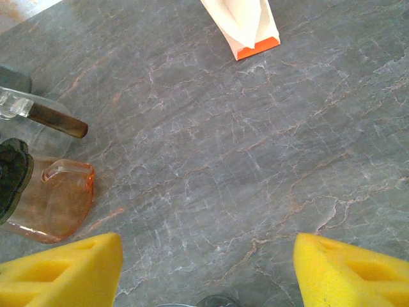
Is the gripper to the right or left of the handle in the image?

right

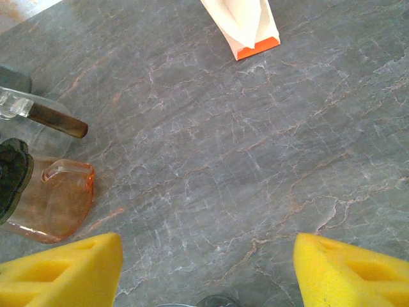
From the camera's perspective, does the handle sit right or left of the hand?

left

